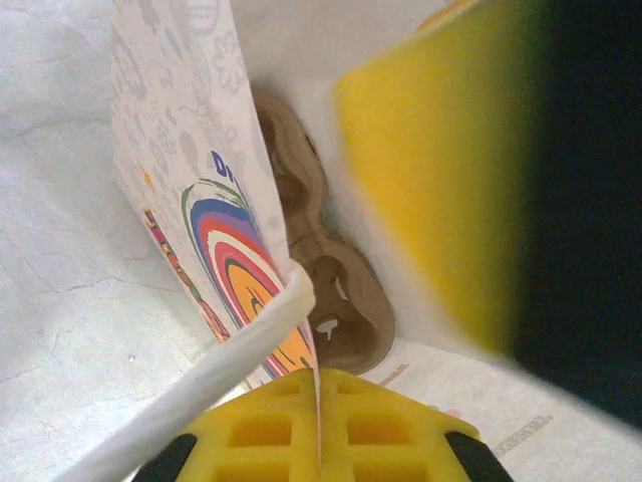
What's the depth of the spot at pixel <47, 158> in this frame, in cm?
27.6 centimetres
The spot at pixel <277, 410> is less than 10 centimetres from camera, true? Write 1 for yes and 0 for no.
1
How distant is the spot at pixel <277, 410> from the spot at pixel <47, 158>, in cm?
28.9 centimetres
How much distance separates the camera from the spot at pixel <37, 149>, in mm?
274 millimetres
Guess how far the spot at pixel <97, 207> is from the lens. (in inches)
11.2 inches
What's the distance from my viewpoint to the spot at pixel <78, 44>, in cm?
29.2 centimetres
